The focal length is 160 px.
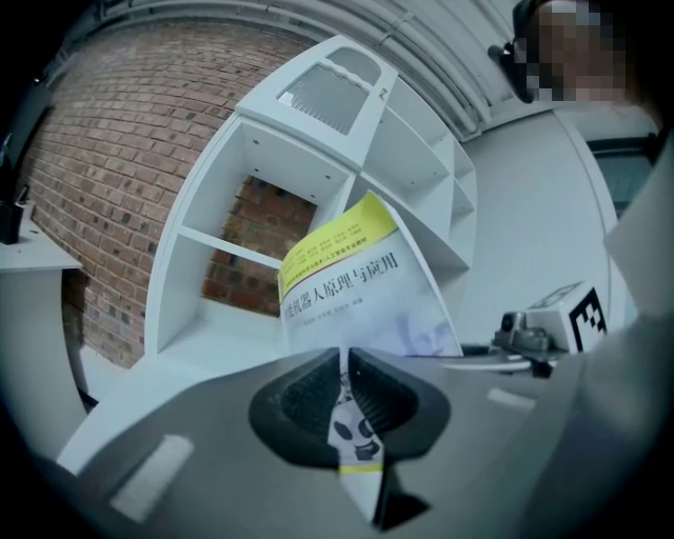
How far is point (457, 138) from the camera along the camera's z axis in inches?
40.01

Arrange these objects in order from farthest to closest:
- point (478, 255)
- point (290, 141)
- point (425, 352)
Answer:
point (478, 255)
point (290, 141)
point (425, 352)

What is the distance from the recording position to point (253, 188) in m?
0.494

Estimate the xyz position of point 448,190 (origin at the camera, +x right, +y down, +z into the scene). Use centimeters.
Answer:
(44.0, -32.4, 54.5)

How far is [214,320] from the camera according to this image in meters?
0.382

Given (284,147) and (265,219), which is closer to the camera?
(284,147)

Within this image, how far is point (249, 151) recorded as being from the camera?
305 millimetres

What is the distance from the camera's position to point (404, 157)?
0.554 m

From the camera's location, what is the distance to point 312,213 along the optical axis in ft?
1.952

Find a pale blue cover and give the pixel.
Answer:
(358, 290)

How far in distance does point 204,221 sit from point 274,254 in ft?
0.895

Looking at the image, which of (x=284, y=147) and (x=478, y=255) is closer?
(x=284, y=147)

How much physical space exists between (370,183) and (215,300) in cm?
60.4

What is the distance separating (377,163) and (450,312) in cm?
78.0

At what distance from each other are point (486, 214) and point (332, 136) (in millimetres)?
1062

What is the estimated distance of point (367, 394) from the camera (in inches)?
3.18

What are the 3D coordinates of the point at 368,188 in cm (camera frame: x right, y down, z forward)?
(6.8, -20.4, 38.0)

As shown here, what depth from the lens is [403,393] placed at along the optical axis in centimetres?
5.3
